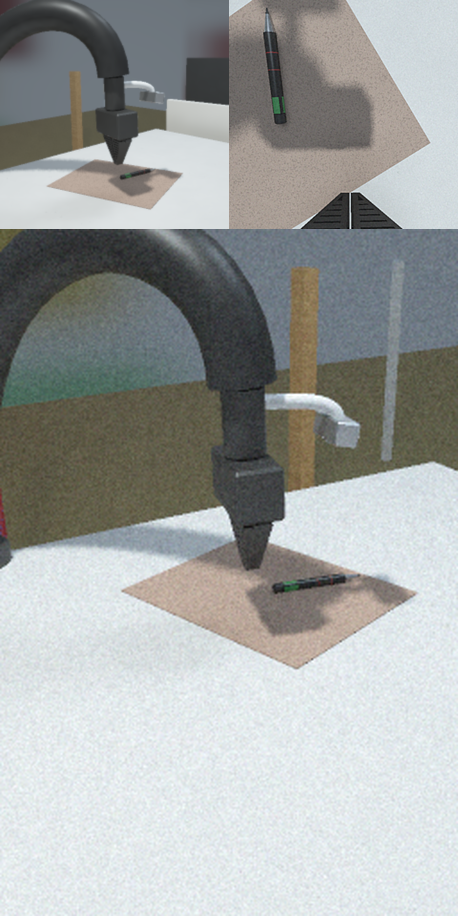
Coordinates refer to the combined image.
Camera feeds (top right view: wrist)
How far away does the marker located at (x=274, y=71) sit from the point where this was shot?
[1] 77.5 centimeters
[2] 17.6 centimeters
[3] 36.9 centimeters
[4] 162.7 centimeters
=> [2]
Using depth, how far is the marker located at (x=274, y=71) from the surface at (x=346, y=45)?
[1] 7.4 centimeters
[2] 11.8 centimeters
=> [1]
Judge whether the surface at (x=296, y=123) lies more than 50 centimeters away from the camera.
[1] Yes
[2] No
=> [2]
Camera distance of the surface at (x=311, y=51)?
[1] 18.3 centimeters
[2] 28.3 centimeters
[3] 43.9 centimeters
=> [1]
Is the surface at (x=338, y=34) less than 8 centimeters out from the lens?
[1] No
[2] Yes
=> [1]
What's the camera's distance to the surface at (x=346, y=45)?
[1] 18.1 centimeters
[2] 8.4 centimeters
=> [1]
